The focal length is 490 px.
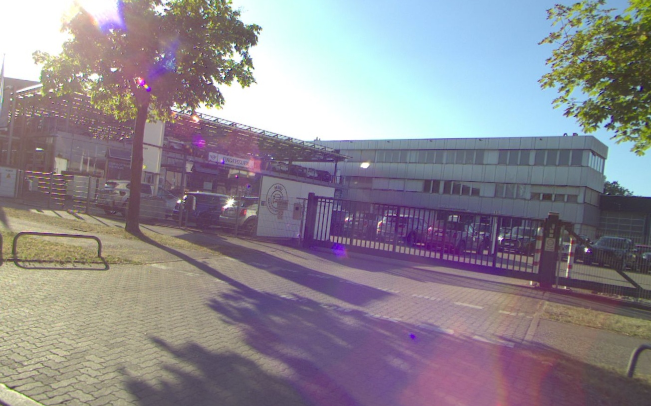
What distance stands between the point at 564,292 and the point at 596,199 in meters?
50.2

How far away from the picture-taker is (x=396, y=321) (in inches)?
282

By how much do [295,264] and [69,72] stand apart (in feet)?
22.8

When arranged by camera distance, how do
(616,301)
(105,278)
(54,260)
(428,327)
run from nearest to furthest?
(428,327), (105,278), (54,260), (616,301)

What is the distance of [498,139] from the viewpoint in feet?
191

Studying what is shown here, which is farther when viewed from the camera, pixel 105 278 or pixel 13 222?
pixel 13 222

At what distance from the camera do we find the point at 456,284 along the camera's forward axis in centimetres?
1182

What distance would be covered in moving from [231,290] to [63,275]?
275 cm

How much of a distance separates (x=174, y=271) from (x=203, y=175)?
125ft

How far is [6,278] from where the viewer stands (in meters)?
6.82

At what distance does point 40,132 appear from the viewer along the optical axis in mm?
40759

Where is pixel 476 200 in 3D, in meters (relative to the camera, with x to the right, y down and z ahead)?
(17.25, -0.22, 59.22)

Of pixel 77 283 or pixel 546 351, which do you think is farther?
pixel 77 283

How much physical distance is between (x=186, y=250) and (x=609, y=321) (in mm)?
8997

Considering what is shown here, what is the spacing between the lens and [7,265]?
25.2 feet

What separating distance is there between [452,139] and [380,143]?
1014cm

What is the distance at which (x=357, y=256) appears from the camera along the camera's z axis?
15.1 meters

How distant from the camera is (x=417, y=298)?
9267 millimetres

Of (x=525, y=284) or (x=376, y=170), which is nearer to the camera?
(x=525, y=284)

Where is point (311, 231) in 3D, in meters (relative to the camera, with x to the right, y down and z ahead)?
(-0.47, 0.88, 15.35)

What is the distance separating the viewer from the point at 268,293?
26.9 feet

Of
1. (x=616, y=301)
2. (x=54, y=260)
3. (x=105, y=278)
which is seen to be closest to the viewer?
(x=105, y=278)

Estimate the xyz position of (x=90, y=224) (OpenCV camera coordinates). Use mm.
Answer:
(-8086, 719, 16175)
